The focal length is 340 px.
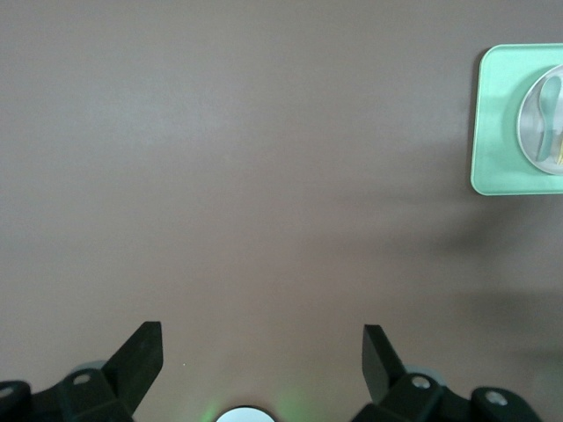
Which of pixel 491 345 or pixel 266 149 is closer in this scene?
pixel 266 149

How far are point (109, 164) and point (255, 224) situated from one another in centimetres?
28.9

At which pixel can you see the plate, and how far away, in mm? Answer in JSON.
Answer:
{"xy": [532, 123], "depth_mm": 601}

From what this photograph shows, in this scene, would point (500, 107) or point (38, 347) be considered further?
point (38, 347)

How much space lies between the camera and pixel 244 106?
1.995 ft

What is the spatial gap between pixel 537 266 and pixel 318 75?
0.570 metres

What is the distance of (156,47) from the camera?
0.586 metres

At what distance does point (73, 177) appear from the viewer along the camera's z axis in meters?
0.624

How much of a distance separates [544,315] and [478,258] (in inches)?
7.74

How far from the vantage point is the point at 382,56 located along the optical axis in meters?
0.597

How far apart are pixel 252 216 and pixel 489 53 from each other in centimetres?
51.1

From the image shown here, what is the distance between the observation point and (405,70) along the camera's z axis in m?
0.602

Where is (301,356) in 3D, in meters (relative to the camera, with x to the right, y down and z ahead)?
(0.035, 0.292, 0.700)

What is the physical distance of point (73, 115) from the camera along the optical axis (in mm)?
604

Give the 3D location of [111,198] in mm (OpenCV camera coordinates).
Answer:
(-323, -31, 633)

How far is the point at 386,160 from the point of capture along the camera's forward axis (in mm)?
631

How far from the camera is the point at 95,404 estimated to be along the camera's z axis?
9.5cm
